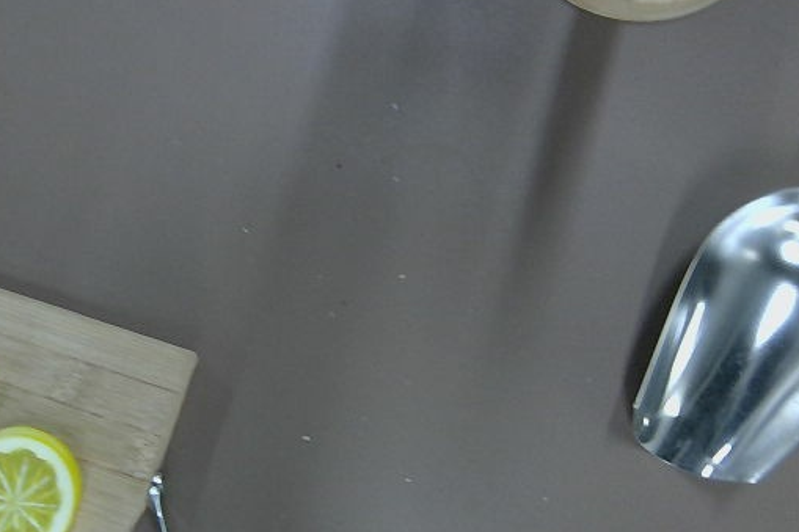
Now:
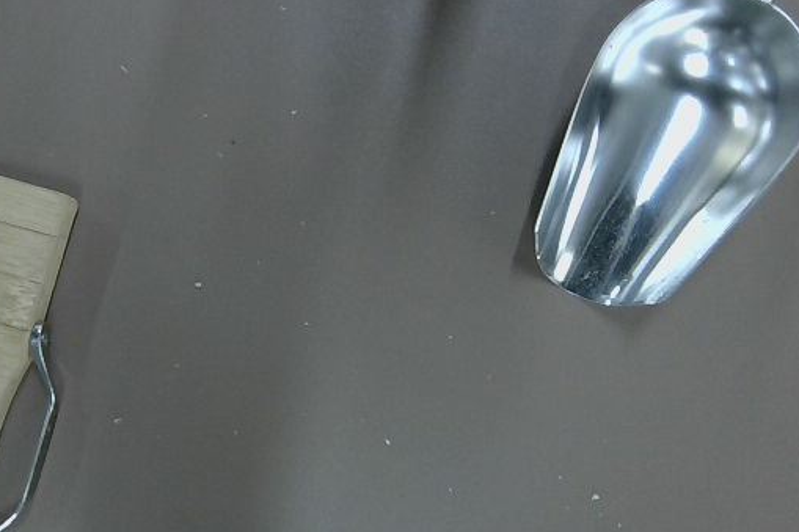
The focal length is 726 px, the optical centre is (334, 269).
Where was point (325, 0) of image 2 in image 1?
[434, 171]
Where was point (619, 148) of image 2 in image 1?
[718, 326]
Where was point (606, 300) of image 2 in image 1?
[701, 473]
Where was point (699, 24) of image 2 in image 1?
[797, 217]
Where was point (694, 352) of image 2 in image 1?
[785, 524]
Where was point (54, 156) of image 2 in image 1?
[176, 309]
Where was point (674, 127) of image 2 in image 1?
[771, 310]
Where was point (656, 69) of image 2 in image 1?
[757, 256]
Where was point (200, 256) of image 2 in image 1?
[309, 410]
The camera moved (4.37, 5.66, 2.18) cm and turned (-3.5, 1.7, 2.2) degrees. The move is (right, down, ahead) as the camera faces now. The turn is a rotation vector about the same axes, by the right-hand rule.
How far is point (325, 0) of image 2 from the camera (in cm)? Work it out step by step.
In image 1: (434, 171)
Lens distortion: small
With the camera's turn undone = (434, 171) rotated by (3.5, -1.7, -2.2) degrees = (408, 122)
Shift in y = 122 - 0 = 122 px
Pixels from centre = 122 - 269 = -147 px
Depth = (focal length * move down - pixels from centre * move ahead) / shift = (726 * 5.66 - (-147) * 2.18) / 122 = (4109.16 - (-320.46)) / 122 = 4429.62 / 122 = 36.3 cm
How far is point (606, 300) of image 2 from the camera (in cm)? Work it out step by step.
In image 1: (701, 473)
Lens distortion: small
With the camera's turn undone = (701, 473) rotated by (3.5, -1.7, -2.2) degrees = (676, 410)
Shift in y = 410 - 300 = 110 px
Pixels from centre = 410 - 269 = 141 px
Depth = (focal length * move down - pixels from centre * move ahead) / shift = (726 * 5.66 - 141 * 2.18) / 110 = (4109.16 - 307.38) / 110 = 3801.78 / 110 = 34.6 cm
